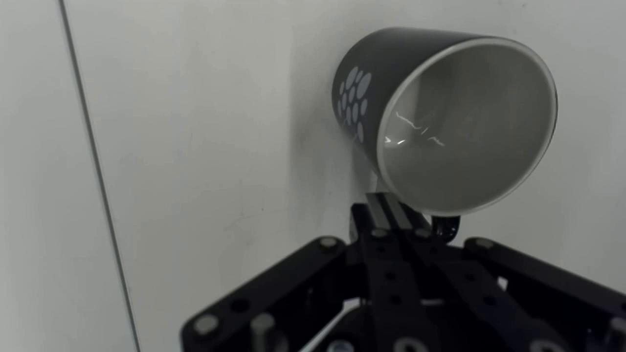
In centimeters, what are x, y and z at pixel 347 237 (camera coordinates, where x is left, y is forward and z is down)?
(-2.7, 29.5, 5.0)

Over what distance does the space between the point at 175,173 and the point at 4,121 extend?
0.103 metres

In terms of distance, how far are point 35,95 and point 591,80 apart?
14.88 inches

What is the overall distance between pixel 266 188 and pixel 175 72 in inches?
3.90

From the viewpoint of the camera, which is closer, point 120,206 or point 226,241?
point 120,206

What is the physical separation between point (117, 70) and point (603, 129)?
35.6 centimetres

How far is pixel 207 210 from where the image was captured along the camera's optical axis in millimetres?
266

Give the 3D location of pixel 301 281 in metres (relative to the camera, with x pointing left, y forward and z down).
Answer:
(0.004, 0.100, 0.029)

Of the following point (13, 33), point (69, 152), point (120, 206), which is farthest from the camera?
point (120, 206)

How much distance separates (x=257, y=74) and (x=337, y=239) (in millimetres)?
146

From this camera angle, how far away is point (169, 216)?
0.263 meters

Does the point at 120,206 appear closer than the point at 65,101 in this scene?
No

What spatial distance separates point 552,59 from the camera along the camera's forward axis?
0.839 feet

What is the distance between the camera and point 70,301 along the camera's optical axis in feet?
0.916

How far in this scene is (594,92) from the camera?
0.889 feet

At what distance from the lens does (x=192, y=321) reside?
8.6 cm

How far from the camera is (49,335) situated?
11.36 inches

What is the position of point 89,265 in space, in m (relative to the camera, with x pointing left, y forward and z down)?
(0.169, 0.269, 0.066)

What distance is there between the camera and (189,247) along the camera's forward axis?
27.6cm

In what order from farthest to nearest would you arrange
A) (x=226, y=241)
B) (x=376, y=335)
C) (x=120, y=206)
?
(x=226, y=241) > (x=120, y=206) > (x=376, y=335)

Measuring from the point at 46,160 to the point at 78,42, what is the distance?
8.1cm

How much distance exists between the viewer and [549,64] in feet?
0.844

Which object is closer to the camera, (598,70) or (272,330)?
(272,330)
